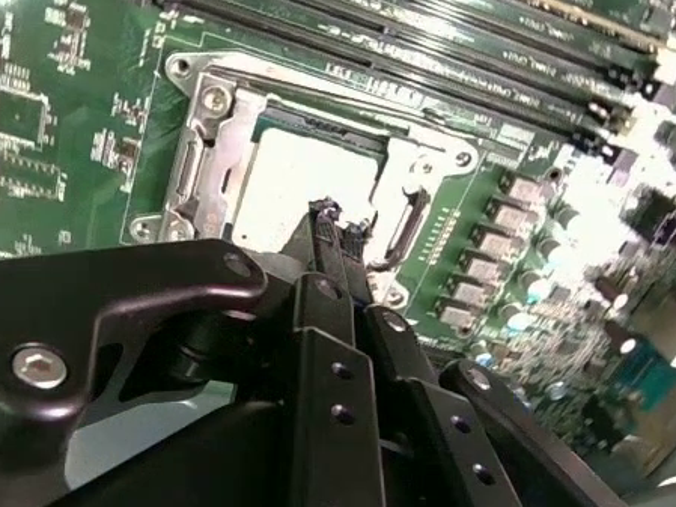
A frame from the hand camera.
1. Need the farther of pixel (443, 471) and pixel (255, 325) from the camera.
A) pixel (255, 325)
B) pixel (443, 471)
A
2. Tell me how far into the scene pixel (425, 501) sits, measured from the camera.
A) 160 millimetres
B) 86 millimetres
B
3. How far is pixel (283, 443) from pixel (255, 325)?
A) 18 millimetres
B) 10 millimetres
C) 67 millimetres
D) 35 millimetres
D
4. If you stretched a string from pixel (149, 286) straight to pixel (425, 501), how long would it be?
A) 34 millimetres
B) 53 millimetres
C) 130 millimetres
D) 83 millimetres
B
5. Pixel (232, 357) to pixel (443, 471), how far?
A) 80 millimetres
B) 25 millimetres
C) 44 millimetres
C
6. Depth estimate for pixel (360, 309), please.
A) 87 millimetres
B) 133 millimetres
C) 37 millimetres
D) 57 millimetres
B
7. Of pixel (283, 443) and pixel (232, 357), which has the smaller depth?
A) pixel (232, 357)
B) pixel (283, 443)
B
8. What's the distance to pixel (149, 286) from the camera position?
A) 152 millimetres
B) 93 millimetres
B
